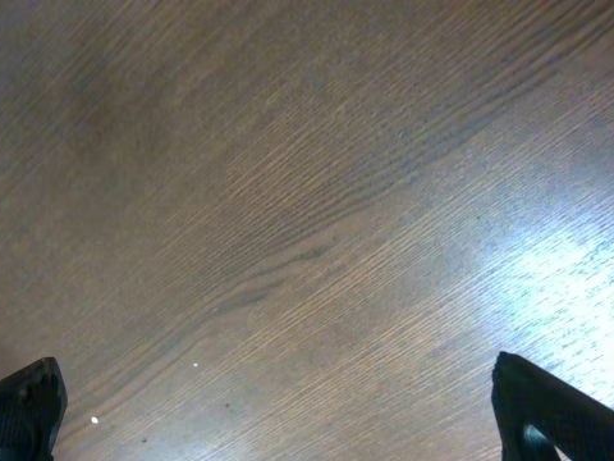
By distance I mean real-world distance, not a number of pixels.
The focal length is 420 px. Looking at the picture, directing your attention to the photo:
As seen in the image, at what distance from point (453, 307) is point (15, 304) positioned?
313 mm

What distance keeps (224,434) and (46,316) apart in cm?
16.0

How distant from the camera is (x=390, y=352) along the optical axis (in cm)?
28.7

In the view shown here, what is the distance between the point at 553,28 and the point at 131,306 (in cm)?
31.5

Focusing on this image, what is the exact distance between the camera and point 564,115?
25.5cm

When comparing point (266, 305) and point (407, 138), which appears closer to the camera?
point (407, 138)

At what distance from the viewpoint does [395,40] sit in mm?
249

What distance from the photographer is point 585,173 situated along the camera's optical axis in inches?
10.27

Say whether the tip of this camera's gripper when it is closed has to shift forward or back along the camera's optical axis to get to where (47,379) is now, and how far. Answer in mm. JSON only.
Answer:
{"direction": "back", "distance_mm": 17}

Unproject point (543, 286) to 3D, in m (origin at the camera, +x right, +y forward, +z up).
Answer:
(0.147, 0.275, -0.035)

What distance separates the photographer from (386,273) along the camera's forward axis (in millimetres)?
276

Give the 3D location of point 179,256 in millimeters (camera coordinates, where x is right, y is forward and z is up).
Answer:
(-88, 279, -18)

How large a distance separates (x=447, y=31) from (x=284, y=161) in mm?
120

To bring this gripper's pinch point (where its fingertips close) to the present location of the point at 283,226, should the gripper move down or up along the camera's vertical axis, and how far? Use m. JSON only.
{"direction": "up", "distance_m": 0.037}

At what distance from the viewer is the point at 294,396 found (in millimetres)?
296

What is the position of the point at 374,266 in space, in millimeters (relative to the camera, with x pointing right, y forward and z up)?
(43, 276, -24)

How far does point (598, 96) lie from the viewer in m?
0.252

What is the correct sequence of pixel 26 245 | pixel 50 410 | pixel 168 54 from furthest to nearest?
1. pixel 26 245
2. pixel 168 54
3. pixel 50 410

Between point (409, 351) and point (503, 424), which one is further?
point (409, 351)

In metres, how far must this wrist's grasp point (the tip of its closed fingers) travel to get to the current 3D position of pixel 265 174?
0.186

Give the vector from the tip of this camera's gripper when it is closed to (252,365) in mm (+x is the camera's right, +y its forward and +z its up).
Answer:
(-29, 198, -61)

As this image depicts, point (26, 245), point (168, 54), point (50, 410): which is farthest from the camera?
point (26, 245)

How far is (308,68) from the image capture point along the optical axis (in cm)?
25.3

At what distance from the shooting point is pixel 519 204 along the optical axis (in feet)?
0.871

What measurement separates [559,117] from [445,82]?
0.223ft

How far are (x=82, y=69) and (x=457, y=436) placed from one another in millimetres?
354

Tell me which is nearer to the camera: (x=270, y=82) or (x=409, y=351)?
(x=270, y=82)
